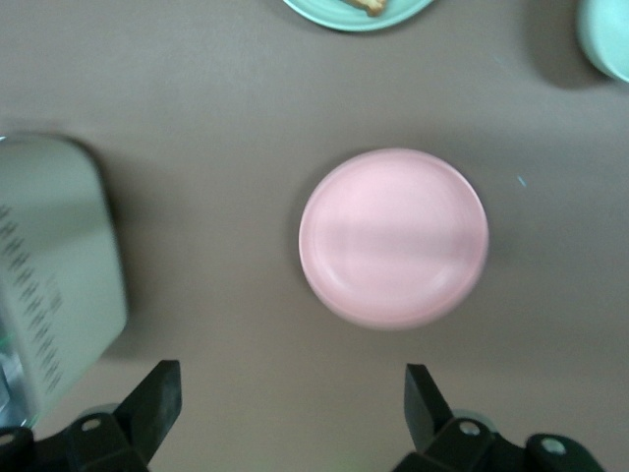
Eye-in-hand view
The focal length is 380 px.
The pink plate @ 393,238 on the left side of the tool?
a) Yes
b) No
b)
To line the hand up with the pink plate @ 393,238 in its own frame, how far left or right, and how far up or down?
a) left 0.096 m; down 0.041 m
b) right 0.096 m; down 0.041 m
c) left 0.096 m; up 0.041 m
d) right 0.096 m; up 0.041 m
d)
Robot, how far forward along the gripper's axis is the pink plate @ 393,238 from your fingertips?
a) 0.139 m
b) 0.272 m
b)
